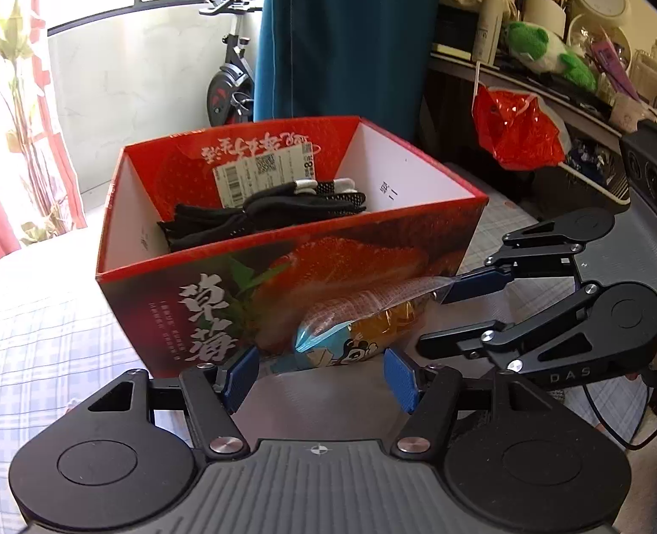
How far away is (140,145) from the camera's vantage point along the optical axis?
0.958 ft

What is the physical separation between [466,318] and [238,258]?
249 millimetres

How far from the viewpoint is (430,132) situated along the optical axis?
805 millimetres

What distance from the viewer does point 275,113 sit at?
447 mm

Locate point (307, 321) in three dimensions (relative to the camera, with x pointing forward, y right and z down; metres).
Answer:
(0.170, -0.011, 0.030)

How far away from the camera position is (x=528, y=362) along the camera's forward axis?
0.390 ft

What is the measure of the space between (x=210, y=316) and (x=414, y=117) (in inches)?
20.08

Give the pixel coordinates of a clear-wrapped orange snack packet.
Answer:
[360,325]

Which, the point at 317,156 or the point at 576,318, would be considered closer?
the point at 576,318

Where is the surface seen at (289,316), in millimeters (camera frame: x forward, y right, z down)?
(233, -29, 37)

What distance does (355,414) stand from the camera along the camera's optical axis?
23.3 centimetres

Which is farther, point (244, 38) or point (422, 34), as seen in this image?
point (244, 38)

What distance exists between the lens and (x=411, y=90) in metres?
0.481

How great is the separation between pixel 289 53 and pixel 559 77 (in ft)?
1.663

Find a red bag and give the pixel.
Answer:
(517, 130)

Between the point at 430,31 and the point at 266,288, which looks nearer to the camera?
the point at 266,288

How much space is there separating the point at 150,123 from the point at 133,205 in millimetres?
1758

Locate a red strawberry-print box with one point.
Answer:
(283,261)

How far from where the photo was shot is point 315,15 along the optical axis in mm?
360

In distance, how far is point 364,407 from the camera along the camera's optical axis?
0.785 feet
